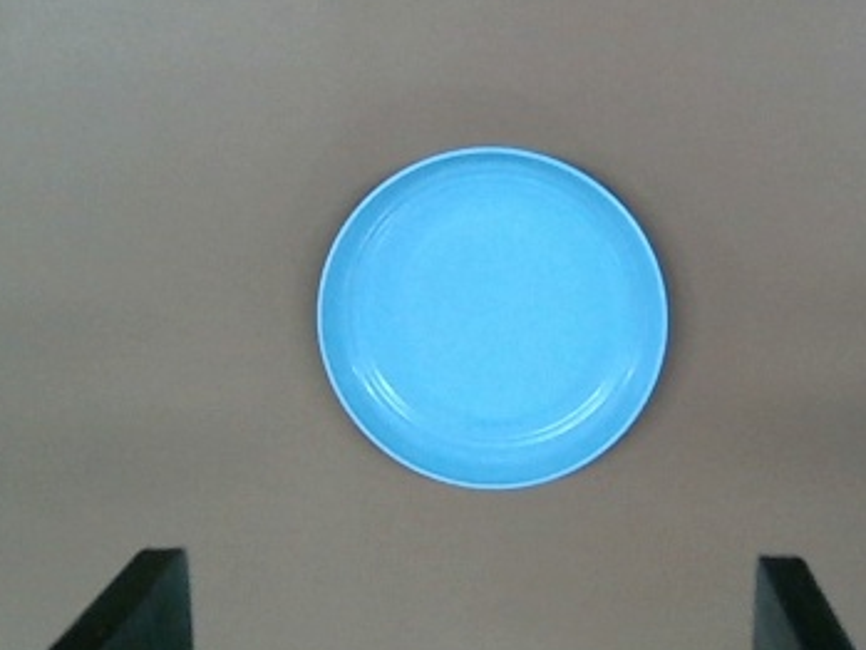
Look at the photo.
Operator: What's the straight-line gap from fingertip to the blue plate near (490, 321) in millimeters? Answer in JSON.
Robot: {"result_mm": 404}
